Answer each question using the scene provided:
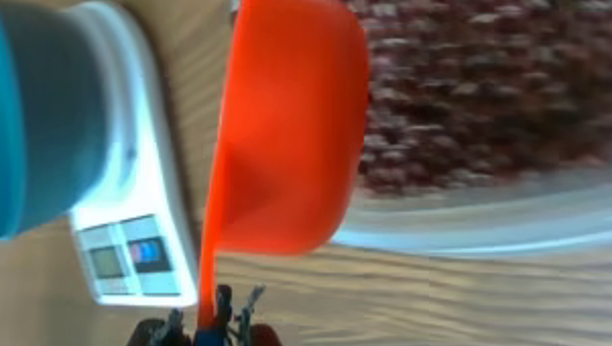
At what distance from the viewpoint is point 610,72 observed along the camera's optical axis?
7.35 inches

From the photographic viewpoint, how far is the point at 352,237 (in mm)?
215

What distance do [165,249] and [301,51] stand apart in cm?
31.3

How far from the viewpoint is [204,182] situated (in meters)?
0.411

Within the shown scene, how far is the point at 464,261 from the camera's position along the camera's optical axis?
0.274 metres

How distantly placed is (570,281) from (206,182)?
0.747 feet

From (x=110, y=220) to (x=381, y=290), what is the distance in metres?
0.236

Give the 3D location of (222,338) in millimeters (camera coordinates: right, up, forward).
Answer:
(-11, -21, 86)

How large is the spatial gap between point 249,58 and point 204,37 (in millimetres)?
274

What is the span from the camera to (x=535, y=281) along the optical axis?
9.96 inches

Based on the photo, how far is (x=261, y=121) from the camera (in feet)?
0.401

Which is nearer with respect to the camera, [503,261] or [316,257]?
[503,261]

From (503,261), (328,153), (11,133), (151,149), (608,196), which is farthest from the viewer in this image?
(11,133)

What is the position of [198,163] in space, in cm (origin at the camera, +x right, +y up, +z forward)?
(-6.8, 0.6, 41.2)

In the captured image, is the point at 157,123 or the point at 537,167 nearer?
the point at 537,167

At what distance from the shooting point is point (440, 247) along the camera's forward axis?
19.4 centimetres

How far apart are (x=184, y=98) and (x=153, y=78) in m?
0.025

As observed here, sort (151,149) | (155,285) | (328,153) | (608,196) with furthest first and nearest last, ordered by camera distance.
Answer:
(155,285), (151,149), (608,196), (328,153)

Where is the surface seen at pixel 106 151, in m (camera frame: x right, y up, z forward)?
(-0.129, 0.014, 0.415)

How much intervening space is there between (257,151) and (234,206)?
0.036 feet

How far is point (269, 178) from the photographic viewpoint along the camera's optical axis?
4.85 inches

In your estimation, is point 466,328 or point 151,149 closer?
point 466,328

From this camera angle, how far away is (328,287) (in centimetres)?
33.8
